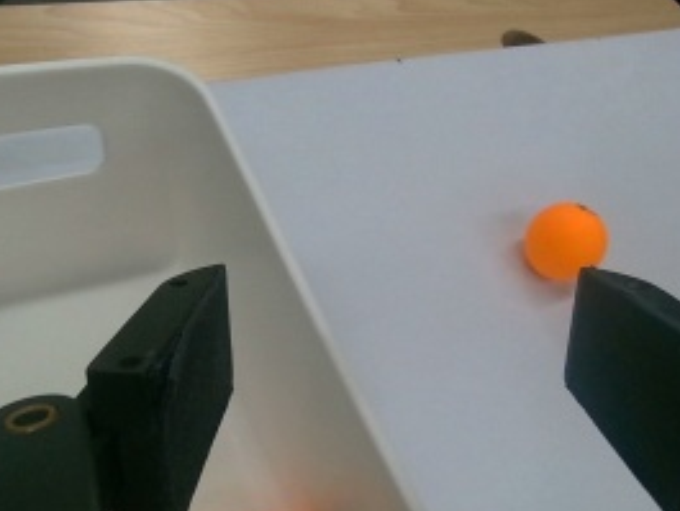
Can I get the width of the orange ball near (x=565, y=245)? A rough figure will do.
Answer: 39 millimetres
